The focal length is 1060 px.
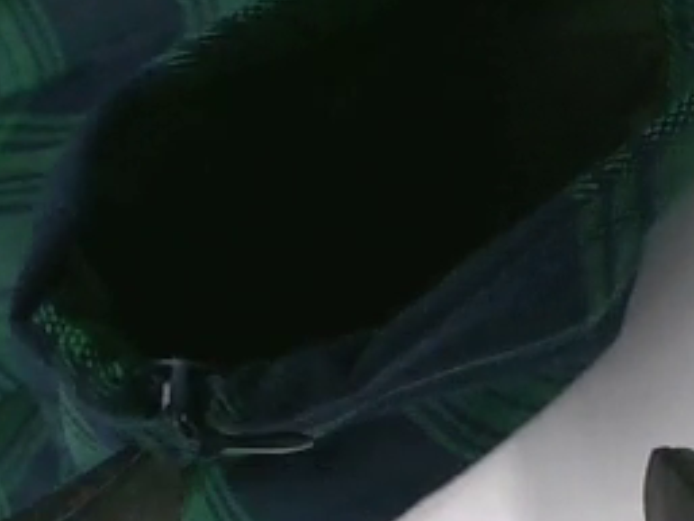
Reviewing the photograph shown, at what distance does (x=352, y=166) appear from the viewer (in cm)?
17.6

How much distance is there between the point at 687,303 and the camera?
0.167m

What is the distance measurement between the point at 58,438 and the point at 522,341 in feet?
0.521

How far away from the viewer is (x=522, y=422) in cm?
18.4

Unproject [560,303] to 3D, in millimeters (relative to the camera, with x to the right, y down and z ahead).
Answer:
(28, 6, 135)

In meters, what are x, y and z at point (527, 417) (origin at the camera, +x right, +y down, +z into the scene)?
(0.032, 0.028, 0.184)

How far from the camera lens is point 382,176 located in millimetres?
177

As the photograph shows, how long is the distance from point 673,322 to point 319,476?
0.077 metres

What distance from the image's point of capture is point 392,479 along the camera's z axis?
0.656 feet

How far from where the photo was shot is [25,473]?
0.275 metres

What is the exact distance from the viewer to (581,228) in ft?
0.429

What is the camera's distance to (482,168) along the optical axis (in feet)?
0.577

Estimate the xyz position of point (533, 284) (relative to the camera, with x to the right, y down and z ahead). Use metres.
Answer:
(0.024, 0.003, 0.132)

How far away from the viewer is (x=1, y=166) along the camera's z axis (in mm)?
241
